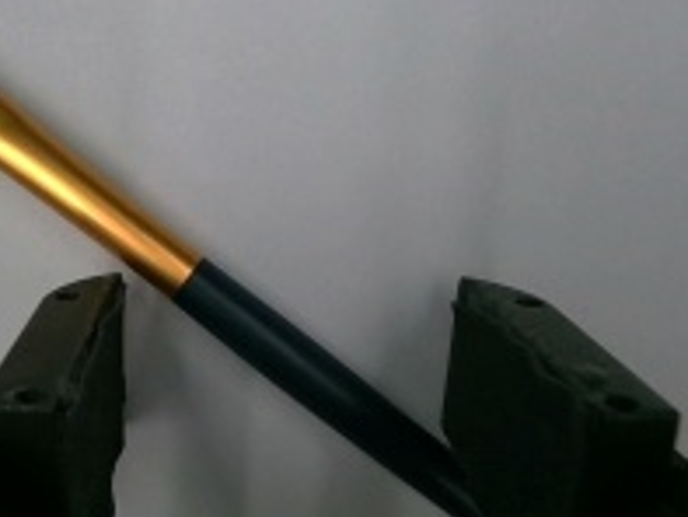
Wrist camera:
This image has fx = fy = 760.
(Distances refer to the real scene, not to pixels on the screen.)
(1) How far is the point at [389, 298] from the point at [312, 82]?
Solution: ~3.1 centimeters
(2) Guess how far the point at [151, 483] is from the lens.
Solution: ~10.2 centimeters
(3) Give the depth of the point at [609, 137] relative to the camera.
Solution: ~11.0 centimeters
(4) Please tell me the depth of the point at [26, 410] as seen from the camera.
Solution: ~6.1 centimeters
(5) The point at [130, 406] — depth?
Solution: ~10.1 centimeters
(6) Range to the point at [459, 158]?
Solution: ~10.6 centimeters
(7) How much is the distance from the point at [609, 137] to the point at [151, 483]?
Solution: ~7.8 centimeters
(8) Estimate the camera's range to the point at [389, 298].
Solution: ~10.6 centimeters
